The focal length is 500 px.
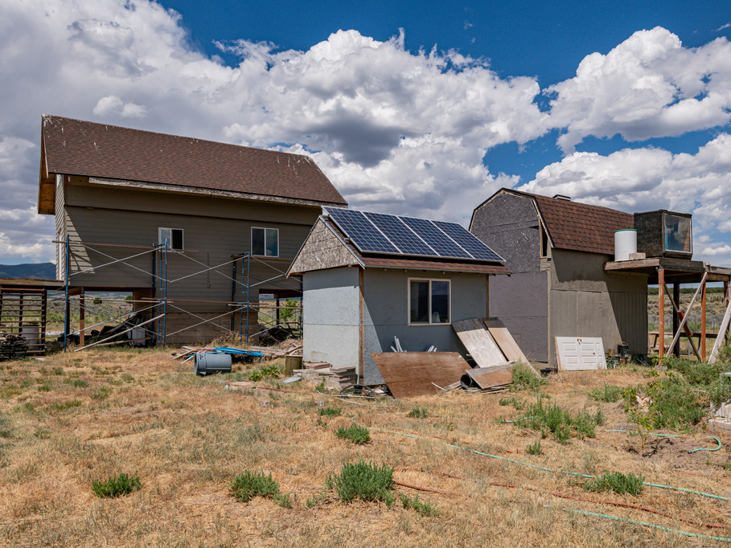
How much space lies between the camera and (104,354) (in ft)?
61.6

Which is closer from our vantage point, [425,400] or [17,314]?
[425,400]

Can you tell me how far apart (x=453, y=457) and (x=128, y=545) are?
4.31m

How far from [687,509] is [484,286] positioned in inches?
408

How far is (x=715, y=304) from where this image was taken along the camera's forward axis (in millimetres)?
50954

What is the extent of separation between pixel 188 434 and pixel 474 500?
16.4 feet

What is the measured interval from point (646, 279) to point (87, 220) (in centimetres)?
2311

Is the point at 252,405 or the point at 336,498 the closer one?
the point at 336,498

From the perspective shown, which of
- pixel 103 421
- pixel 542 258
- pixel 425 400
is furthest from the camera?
pixel 542 258

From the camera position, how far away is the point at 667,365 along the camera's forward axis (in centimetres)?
1544

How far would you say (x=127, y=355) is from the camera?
18936mm

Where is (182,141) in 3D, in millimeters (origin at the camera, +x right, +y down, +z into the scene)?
(-8986, -6518, 24876)

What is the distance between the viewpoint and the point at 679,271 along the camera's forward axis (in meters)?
17.9

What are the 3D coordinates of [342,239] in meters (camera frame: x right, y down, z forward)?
(-0.63, -0.95, 13.60)

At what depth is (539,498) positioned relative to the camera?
5674mm

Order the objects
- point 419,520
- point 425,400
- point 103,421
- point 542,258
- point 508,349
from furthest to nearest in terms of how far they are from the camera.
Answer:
1. point 542,258
2. point 508,349
3. point 425,400
4. point 103,421
5. point 419,520

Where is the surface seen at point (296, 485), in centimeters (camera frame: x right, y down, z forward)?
(-86, 264, 626)

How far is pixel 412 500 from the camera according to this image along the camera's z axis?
18.3ft

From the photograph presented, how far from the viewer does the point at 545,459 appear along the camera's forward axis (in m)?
7.30

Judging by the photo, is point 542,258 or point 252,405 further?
point 542,258

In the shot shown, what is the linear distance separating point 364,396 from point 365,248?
3.75 meters

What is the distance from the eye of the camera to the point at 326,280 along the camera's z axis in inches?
575

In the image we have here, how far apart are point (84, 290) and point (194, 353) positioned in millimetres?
7942
